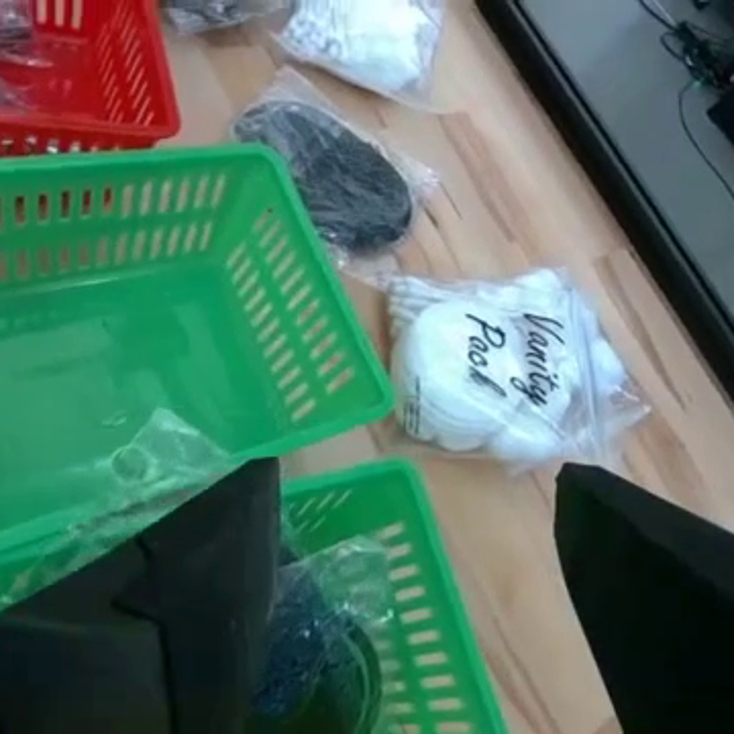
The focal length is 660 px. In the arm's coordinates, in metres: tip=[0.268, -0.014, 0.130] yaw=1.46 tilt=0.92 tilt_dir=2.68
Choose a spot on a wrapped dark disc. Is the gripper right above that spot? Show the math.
Wrapped dark disc: pixel (317, 637)
Where the gripper would land: (209, 605)
Offset right in the image: about 0.020 m
Offset up in the image: about -0.015 m
Image right, in the arm's axes = (cos(yaw), sin(yaw)) = (cos(1.46), sin(1.46)) = (0.111, 0.994)
Image up, in the arm's axes = (-sin(yaw), cos(yaw)) = (-0.994, 0.111)
Move = offset right * image right + offset up * image up = 0.020 * (0.111, 0.994) + (-0.015) * (-0.994, 0.111) = (0.017, 0.018) m
Target = tip + move = (0.268, -0.014) + (0.017, 0.018) = (0.285, 0.004) m
Length of the move = sqrt(0.017^2 + 0.018^2) = 0.025 m
Lined up (within 0.02 m)? 0.025 >= 0.02, so no
